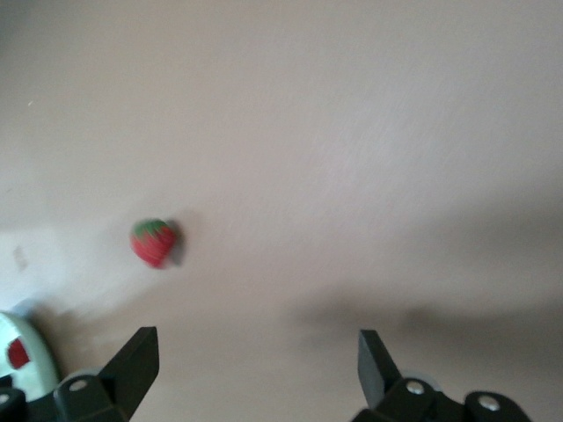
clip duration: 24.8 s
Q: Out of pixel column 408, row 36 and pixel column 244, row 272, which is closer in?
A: pixel column 408, row 36
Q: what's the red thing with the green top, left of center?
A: a strawberry
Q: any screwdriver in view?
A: No, there's no screwdriver in view.
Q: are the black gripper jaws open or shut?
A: open
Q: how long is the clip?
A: The clip is 24.8 s long.
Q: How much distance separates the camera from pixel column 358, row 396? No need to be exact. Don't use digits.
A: twenty-two centimetres
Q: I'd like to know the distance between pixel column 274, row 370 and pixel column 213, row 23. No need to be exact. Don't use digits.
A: twenty-seven centimetres
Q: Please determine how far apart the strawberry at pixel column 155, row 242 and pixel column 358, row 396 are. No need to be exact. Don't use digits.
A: nineteen centimetres
